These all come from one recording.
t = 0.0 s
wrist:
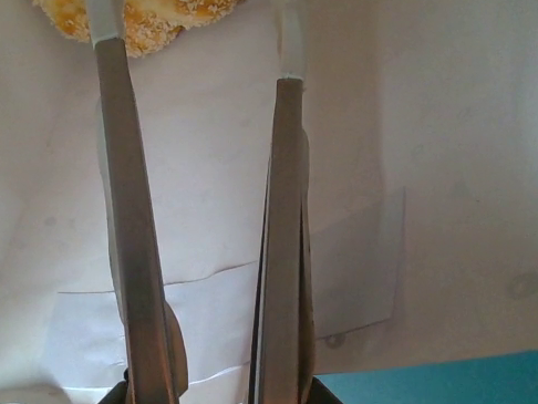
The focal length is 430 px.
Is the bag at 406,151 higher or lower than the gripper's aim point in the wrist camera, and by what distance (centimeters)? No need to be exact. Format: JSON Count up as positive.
{"up_cm": 2}
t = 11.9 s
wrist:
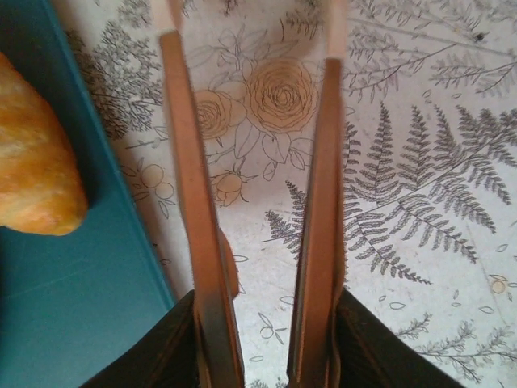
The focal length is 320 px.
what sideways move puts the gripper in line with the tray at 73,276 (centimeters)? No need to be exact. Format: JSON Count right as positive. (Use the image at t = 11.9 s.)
{"right_cm": -10}
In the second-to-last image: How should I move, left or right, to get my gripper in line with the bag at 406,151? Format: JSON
{"value": "right"}
